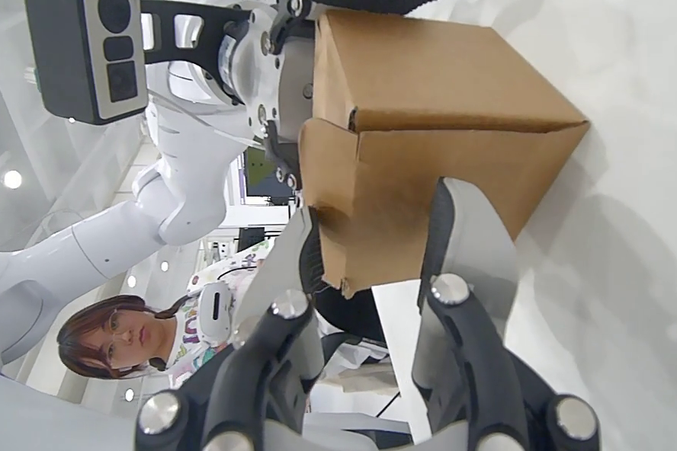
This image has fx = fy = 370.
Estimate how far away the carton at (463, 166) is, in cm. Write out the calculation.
Actual size ~ 9.5 cm
Endpoints: (299, 147), (555, 178)
Size in pixels = sqrt((555 - 299)**2 + (178 - 147)**2) = 258 px
Depth = focal length * actual size / size in pixels = 370 * 9.5 / 258 = 13.6 cm
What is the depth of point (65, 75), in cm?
14.3
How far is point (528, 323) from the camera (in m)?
0.155
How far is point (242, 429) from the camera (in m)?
0.061
